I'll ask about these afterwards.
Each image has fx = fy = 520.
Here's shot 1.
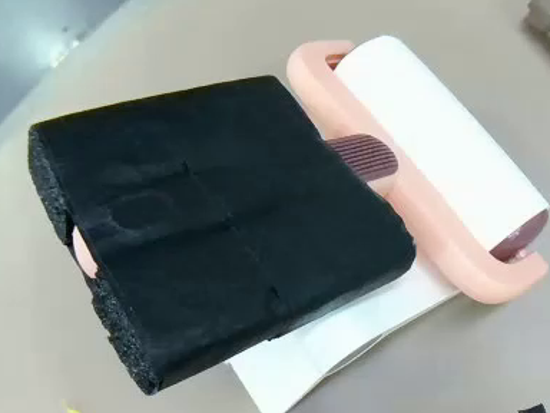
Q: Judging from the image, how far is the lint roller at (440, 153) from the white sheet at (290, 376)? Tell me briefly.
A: Around 10.6 cm.
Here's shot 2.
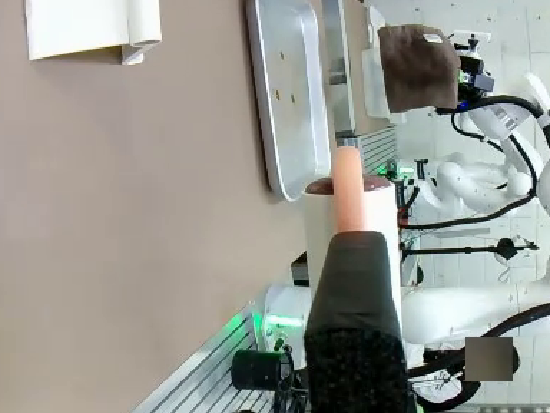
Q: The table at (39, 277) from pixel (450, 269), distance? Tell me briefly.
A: That's roughly 356.5 cm.
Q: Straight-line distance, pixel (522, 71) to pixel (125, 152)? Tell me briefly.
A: Best guess: 345.3 cm.
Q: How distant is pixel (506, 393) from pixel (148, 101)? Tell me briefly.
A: Just about 424.6 cm.
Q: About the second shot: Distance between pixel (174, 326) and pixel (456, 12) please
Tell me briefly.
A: 346.9 cm or so.
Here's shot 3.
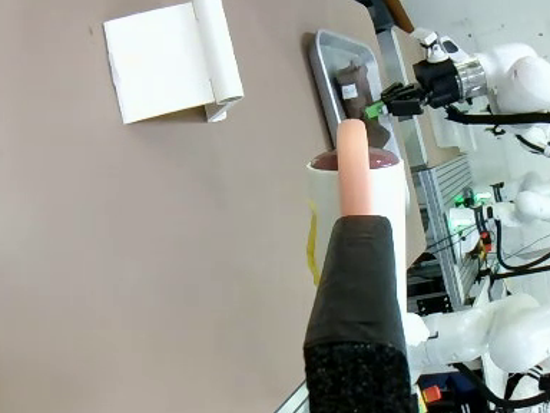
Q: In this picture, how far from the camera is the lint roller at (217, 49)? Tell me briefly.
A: 46.0 cm.
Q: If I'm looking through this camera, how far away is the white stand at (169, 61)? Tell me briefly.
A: That's 46.5 cm.
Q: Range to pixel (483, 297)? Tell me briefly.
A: Roughly 222.1 cm.
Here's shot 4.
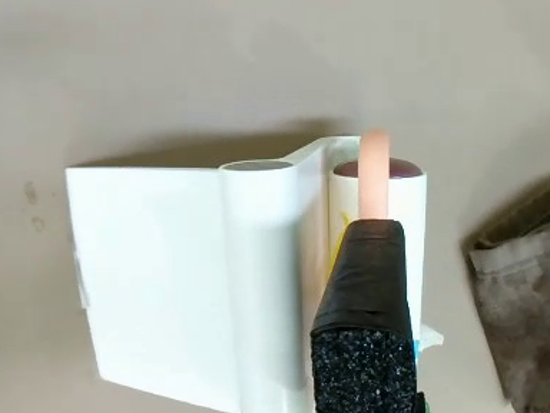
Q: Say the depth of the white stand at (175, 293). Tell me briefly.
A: Depth: 20.0 cm.
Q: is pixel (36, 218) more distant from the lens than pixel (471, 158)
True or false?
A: False
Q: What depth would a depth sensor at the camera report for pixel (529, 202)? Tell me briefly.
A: 32.9 cm, roughly.
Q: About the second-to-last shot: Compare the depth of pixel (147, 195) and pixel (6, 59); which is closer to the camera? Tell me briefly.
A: Pixel (6, 59) is closest.
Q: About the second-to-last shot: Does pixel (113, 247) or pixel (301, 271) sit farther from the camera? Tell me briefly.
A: Pixel (301, 271), by depth.
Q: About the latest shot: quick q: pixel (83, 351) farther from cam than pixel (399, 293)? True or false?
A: True
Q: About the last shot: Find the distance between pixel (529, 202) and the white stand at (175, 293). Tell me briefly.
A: Estimated: 25.3 cm.
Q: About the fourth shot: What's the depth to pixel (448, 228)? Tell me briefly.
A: Roughly 30.5 cm.
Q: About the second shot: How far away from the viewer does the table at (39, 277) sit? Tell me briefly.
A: Roughly 39.0 cm from the viewpoint.
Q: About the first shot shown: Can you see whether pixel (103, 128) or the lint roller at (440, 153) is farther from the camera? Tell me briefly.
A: The lint roller at (440, 153) is more distant.
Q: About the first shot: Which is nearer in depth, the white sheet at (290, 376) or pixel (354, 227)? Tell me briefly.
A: Pixel (354, 227) is closer to the camera.
